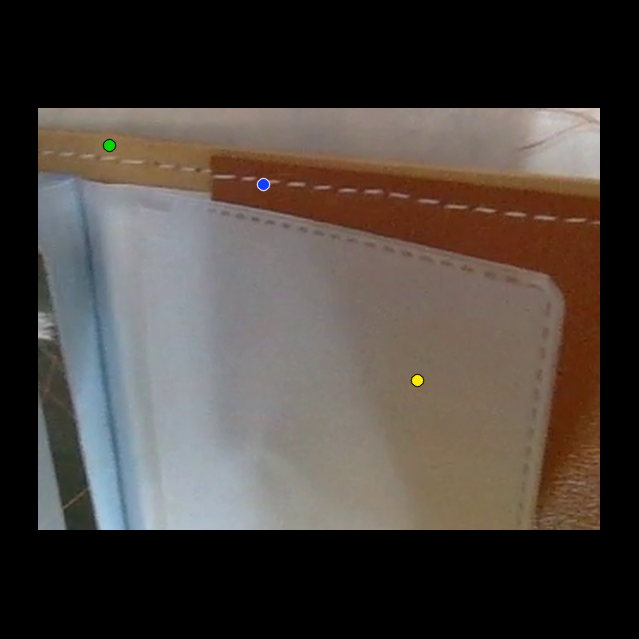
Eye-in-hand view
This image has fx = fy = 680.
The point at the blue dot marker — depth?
approx. 8.0 cm

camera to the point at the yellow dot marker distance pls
approx. 8.0 cm

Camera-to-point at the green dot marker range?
approx. 8.7 cm

